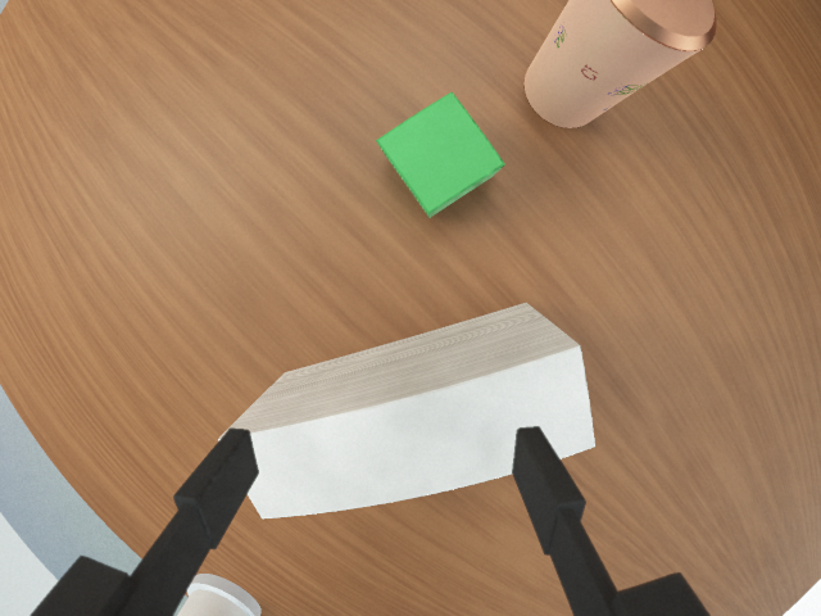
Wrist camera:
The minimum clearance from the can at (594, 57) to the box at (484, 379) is 116 millimetres.
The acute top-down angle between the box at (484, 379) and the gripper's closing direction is 16°.
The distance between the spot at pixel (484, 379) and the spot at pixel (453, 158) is 108 millimetres.
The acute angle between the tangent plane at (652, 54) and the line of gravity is 0°.
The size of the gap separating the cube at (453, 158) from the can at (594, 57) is 48 millimetres.
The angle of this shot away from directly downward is 12°.
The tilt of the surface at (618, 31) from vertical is 0°.
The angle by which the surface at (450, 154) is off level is 0°.
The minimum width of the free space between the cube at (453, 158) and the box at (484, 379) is 68 millimetres.
